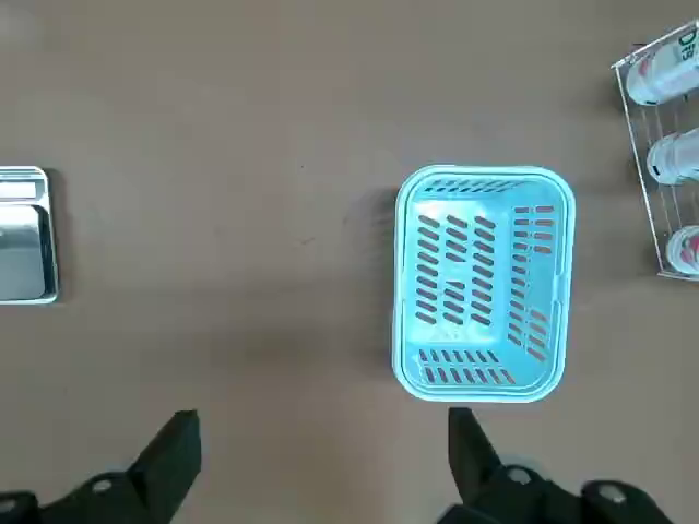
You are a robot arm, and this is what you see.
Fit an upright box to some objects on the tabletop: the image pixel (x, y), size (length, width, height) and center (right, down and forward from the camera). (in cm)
1. light blue plastic basket: [484, 255], [27.1, 20.1, 14.9], [15.5, 2.1, 56.0] cm

